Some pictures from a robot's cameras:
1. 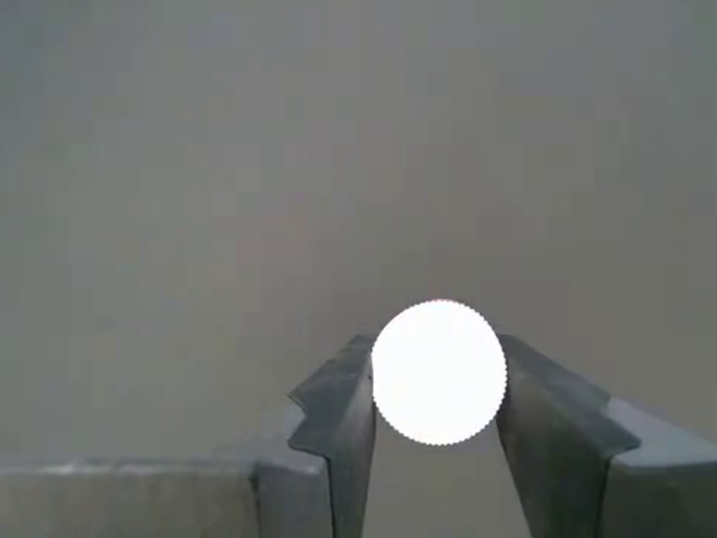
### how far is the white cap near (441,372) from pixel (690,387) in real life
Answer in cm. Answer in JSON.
{"estimate_cm": 16.7}

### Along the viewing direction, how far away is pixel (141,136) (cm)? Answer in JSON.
{"estimate_cm": 19.7}

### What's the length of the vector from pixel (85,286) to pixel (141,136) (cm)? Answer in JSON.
{"estimate_cm": 6.3}

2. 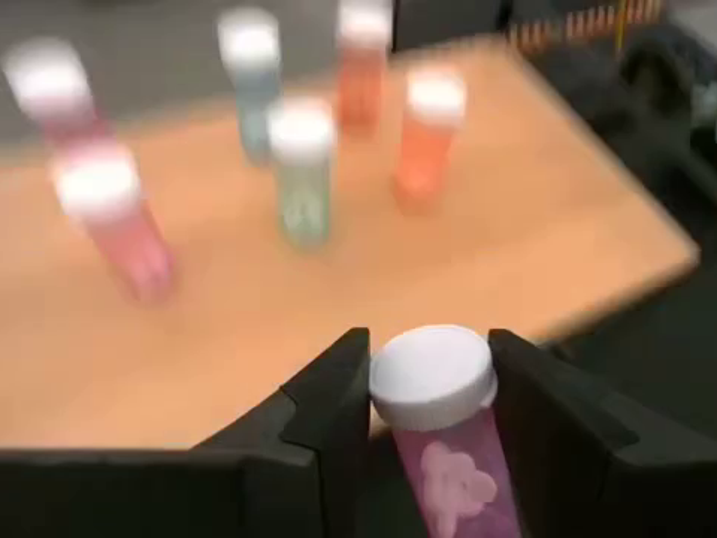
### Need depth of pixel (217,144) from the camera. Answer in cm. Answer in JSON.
{"estimate_cm": 26.1}

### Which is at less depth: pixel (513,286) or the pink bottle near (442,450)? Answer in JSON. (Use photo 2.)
{"estimate": "pink bottle near (442,450)"}

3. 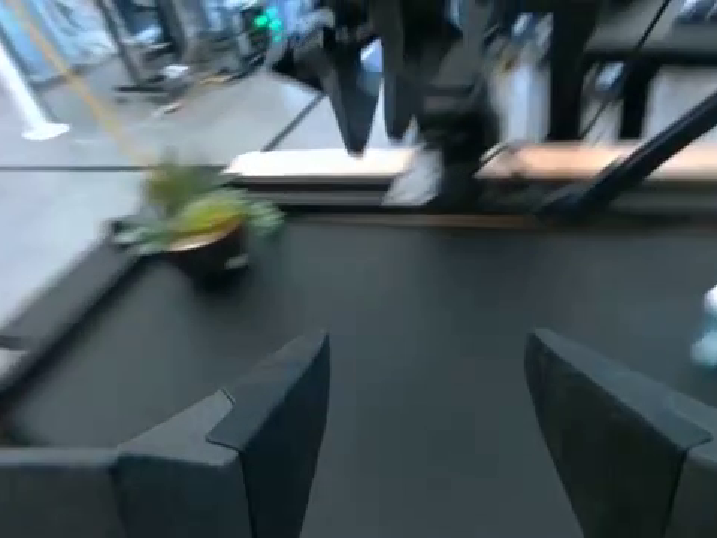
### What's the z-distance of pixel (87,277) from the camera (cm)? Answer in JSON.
{"estimate_cm": 57.7}

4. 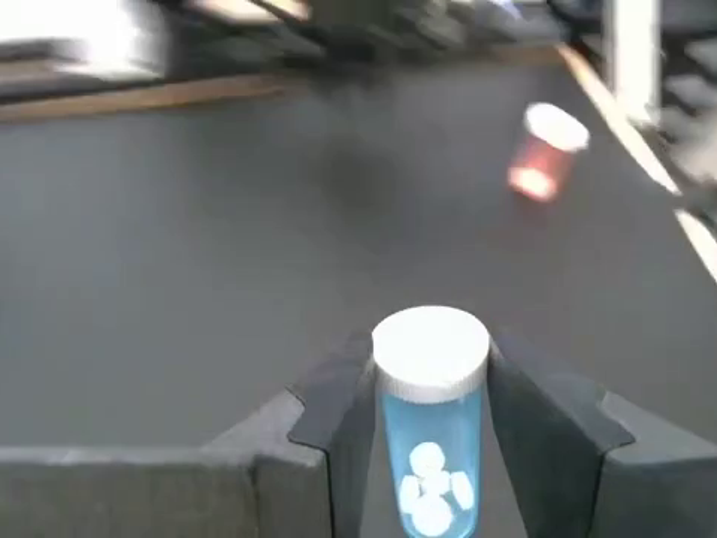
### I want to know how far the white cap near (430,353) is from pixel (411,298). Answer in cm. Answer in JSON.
{"estimate_cm": 20.6}

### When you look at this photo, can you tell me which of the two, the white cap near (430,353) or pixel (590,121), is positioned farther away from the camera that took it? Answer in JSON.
{"estimate": "pixel (590,121)"}

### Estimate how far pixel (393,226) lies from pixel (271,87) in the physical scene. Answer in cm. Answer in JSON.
{"estimate_cm": 17.5}

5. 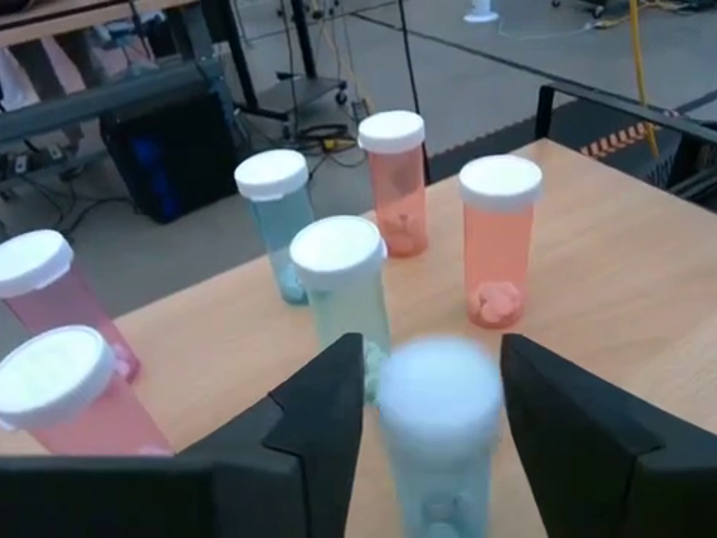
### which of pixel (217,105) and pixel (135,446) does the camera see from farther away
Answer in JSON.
{"estimate": "pixel (217,105)"}

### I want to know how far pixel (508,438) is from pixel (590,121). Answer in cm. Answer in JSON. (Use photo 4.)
{"estimate_cm": 39.1}

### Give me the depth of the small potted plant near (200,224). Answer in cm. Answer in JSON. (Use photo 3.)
{"estimate_cm": 50.4}

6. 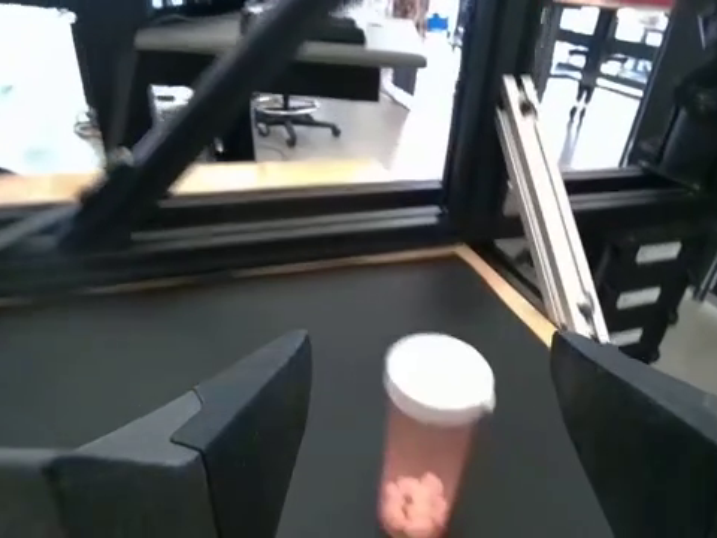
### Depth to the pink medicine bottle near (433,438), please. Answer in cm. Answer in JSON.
{"estimate_cm": 11.8}

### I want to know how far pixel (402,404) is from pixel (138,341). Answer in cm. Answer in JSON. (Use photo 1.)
{"estimate_cm": 14.1}

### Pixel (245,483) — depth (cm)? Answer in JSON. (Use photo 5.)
{"estimate_cm": 4.4}

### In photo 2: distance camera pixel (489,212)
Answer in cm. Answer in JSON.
{"estimate_cm": 25.1}

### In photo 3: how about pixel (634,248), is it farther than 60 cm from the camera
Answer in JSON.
{"estimate": false}

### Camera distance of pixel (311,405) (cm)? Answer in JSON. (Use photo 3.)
{"estimate_cm": 8.8}

